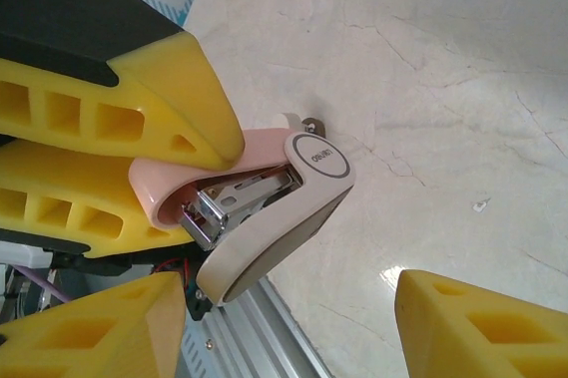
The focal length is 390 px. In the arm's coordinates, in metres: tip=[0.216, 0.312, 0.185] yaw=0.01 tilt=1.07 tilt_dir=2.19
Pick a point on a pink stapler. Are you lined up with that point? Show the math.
Pink stapler: at (257, 217)
Where the gripper would land if it went straight down: (288, 292)
Error right in the image: about 0.001 m
Error up in the image: about 0.016 m
Image right, in the arm's axes = (cos(yaw), sin(yaw)) = (cos(0.01), sin(0.01)) = (1.000, 0.010)
Image up, in the arm's axes = (-sin(yaw), cos(yaw)) = (-0.010, 1.000)
Move = error right * image right + error up * image up = 0.001 * (1.000, 0.010) + 0.016 * (-0.010, 1.000) = (0.001, 0.016) m
Goal = tip + move = (0.216, 0.312) + (0.001, 0.016) = (0.217, 0.328) m
Distance to move = sqrt(0.001^2 + 0.016^2) = 0.016 m
Lined up (within 0.02 m)? 0.016 < 0.02, so yes
